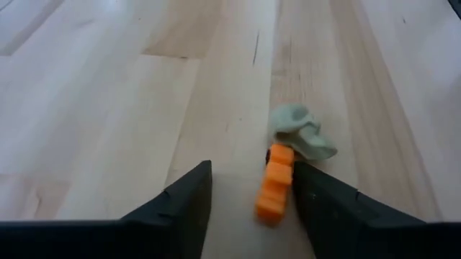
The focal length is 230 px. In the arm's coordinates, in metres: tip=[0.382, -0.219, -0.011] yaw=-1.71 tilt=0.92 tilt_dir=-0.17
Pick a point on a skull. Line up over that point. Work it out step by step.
Skull: pixel (302, 133)
Where the gripper would land: (254, 172)
Error right in the picture ≈ 0.019 m
Error up in the picture ≈ 0.011 m
Picture right, in the arm's axes = (cos(yaw), sin(yaw)) = (cos(-1.71), sin(-1.71)) = (-0.139, -0.990)
Picture up, in the arm's axes = (-sin(yaw), cos(yaw)) = (0.990, -0.139)
Move = error right × picture right + error up × picture up = 0.019 × (-0.139, -0.990) + 0.011 × (0.990, -0.139) = (0.008, -0.020) m
Target = tip + move = (0.382, -0.219) + (0.008, -0.020) = (0.390, -0.239) m
Length of the move = √(0.008² + (-0.020)²) = 0.022 m
Lined up before moving (within 0.02 m)? 0.022 ≥ 0.02, so no
